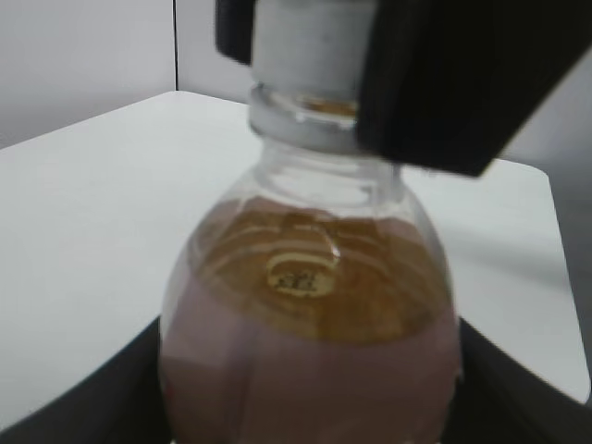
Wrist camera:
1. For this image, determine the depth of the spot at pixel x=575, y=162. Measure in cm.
The depth is 54.0 centimetres.
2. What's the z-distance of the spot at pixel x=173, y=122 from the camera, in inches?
Estimated at 23.1 inches.
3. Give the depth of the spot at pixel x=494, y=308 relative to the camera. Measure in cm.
32.6 centimetres from the camera.
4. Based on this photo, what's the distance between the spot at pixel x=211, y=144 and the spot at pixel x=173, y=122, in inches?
It's about 3.4 inches.
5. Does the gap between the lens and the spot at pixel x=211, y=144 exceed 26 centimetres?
yes
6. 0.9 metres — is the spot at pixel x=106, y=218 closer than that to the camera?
yes
